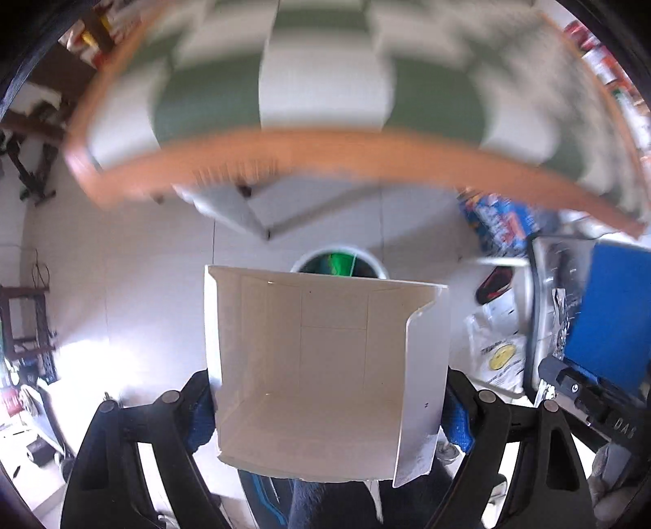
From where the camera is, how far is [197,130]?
0.119 metres

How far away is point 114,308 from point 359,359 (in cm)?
114.2

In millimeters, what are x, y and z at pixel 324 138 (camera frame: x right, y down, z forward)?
(-1, -86, 136)

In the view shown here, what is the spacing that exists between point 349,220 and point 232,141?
71.8cm

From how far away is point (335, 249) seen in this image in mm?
565

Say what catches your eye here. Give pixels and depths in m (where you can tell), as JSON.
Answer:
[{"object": "white plastic bag", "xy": [499, 346], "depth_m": 0.738}, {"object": "checkered table", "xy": [326, 151], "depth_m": 0.144}, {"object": "round white-rimmed bin", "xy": [340, 261], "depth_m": 0.563}, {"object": "white cardboard medicine box", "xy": [326, 358], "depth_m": 0.137}, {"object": "blue block", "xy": [610, 309]}]

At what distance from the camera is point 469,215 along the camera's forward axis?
816 millimetres

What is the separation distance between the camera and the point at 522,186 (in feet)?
0.522

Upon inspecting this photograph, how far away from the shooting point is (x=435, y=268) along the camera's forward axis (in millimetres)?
838

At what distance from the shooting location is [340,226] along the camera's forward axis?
826mm

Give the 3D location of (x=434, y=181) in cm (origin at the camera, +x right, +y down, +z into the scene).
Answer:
(8.2, -7.3, 16.5)

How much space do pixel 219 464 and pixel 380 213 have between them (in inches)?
48.26

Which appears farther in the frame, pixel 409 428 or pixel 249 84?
pixel 249 84

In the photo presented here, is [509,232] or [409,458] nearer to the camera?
[409,458]

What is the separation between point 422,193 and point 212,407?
934 millimetres

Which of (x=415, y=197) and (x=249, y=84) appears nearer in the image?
(x=249, y=84)

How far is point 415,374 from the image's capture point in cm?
7.5

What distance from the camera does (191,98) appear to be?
101 mm
